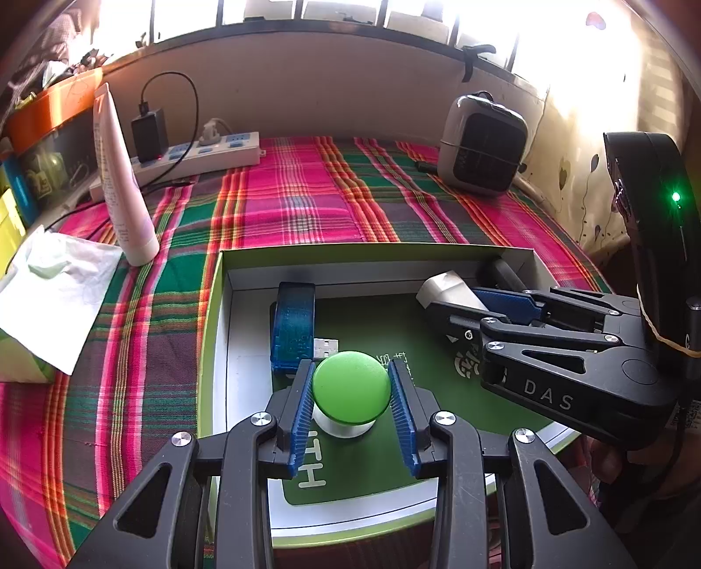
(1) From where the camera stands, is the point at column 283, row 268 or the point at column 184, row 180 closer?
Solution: point at column 283, row 268
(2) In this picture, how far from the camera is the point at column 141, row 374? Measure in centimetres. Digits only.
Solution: 12.1
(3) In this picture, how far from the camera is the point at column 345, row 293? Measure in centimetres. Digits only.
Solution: 17.7
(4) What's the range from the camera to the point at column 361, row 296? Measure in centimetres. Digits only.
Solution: 17.8
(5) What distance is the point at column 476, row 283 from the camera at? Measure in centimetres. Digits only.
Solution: 19.9
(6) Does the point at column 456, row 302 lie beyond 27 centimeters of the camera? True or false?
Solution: false
